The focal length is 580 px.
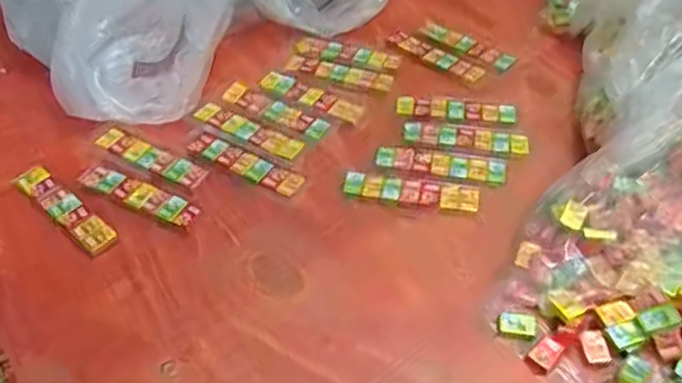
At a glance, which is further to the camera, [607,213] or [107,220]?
[107,220]

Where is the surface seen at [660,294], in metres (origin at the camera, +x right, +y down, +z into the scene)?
(0.230, 0.074, 0.420)

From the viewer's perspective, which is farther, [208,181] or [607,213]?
[208,181]

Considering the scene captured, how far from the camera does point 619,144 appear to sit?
1.558 feet

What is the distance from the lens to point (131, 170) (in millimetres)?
529

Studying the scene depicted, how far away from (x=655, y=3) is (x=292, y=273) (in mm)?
375

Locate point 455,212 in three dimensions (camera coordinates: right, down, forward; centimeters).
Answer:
(10.0, 1.9, 50.4)

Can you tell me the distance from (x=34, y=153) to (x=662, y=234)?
0.549 m

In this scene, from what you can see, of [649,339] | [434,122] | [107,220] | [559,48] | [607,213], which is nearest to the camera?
[649,339]

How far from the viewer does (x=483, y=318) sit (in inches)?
17.32

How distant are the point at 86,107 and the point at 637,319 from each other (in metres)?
0.536

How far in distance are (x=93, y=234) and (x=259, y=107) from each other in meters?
0.202

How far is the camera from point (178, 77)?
0.596 metres

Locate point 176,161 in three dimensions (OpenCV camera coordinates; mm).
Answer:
(-151, -28, 536)

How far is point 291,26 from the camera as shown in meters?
0.664

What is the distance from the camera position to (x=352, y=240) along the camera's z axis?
49.7 cm

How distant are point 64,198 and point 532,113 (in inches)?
17.66

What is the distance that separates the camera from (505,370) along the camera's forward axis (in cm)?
41.4

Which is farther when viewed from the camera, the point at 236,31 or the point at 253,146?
the point at 236,31

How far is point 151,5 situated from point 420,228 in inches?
13.88

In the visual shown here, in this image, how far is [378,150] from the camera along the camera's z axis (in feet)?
1.794

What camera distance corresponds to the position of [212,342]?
1.409 ft

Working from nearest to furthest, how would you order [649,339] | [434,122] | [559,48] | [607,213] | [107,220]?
[649,339] < [607,213] < [107,220] < [434,122] < [559,48]
